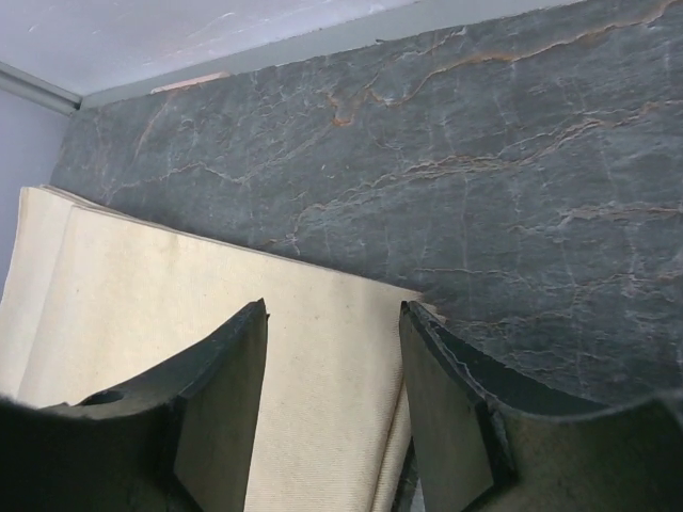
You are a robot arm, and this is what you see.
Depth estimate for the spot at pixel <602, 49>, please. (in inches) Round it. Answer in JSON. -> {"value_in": 6}
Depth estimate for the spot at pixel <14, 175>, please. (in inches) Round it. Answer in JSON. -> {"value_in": 25}
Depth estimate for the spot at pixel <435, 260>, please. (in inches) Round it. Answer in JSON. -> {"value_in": 7}
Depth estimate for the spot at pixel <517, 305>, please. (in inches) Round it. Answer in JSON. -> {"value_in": 6}
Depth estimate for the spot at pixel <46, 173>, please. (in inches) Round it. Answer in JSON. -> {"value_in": 26}
